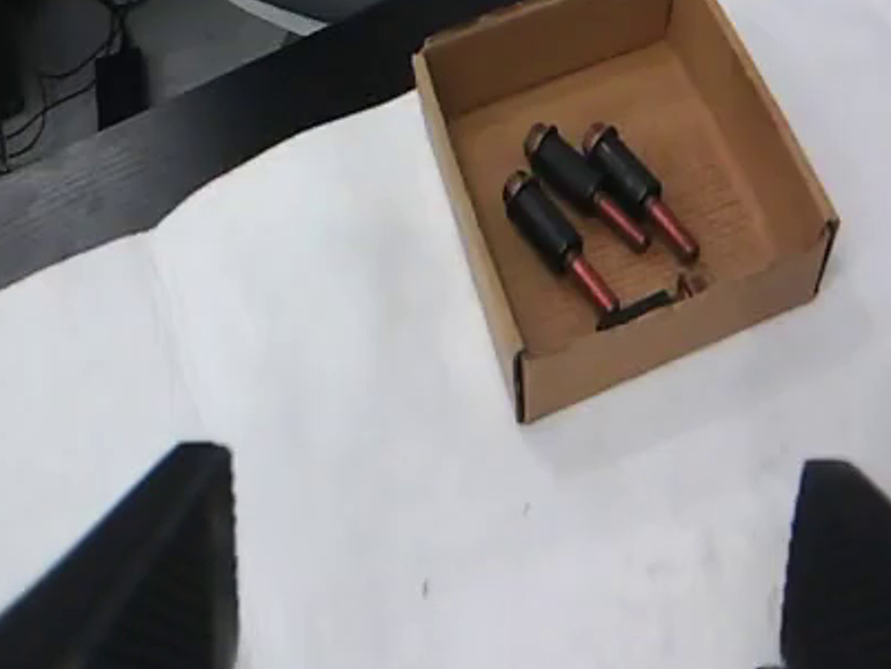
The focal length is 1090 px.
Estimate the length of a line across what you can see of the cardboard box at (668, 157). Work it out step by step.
Real size ≈ 14.1 cm
Edges: (462, 236), (782, 114)
Size in pixels = √((782 - 462)² + (236 - 114)²) = 342 px
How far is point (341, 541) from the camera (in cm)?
41.5
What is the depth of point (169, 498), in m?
0.101
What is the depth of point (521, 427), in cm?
43.9
